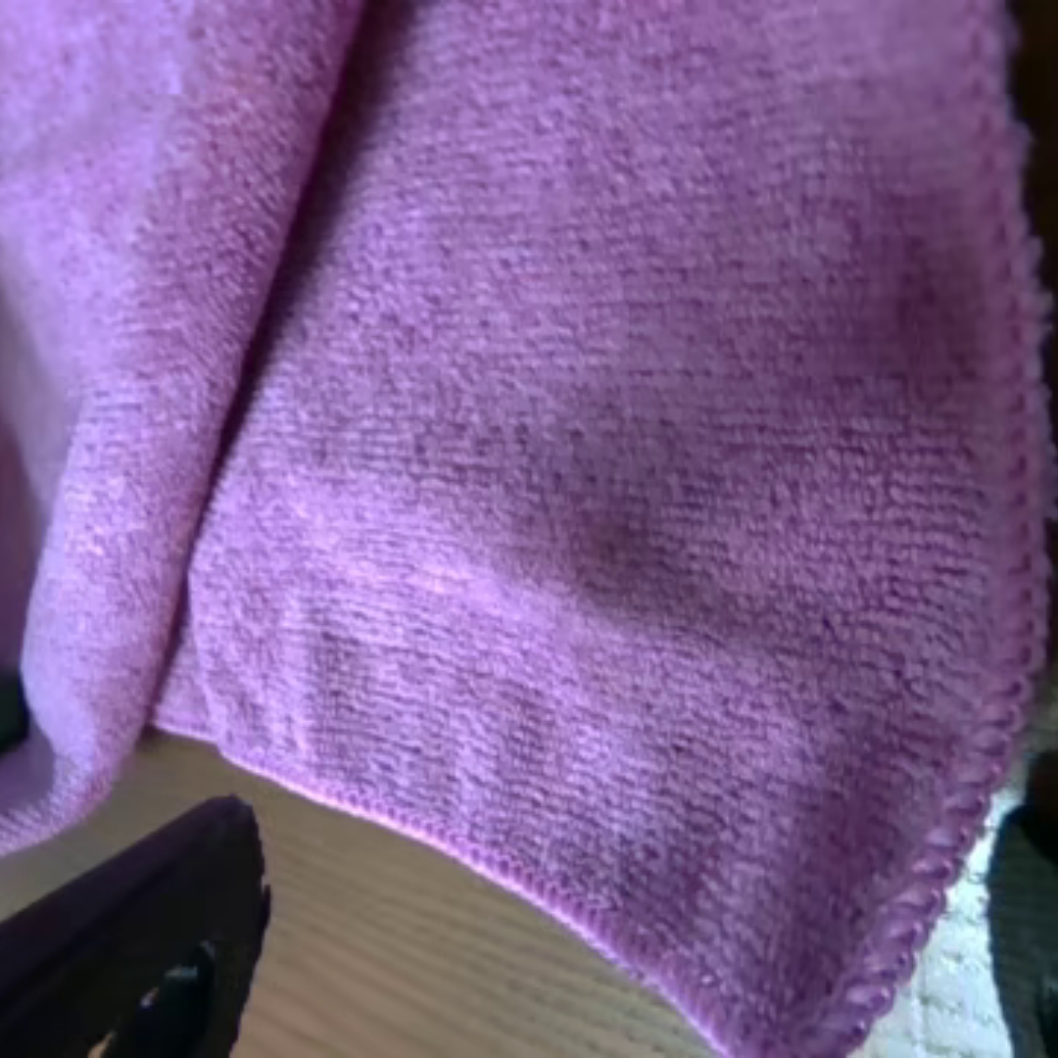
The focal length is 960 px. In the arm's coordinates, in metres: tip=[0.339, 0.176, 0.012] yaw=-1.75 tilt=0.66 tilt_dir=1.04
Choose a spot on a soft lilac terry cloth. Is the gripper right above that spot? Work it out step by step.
Soft lilac terry cloth: at (501, 307)
Going straight down, the gripper lands at: (697, 815)
Error right in the picture ≈ -0.032 m
Error up in the picture ≈ 0.055 m
Picture right, in the arm's axes = (cos(yaw), sin(yaw)) = (cos(-1.75), sin(-1.75)) = (-0.178, -0.984)
Picture up, in the arm's axes = (-sin(yaw), cos(yaw)) = (0.984, -0.178)
Move = error right · picture right + error up · picture up = -0.032 · (-0.178, -0.984) + 0.055 · (0.984, -0.178) = (0.060, 0.022) m
Goal = tip + move = (0.339, 0.176) + (0.060, 0.022) = (0.399, 0.198) m
Distance to move = √(0.060² + 0.022²) = 0.064 m
Lined up (within 0.02 m)? 0.064 ≥ 0.02, so no
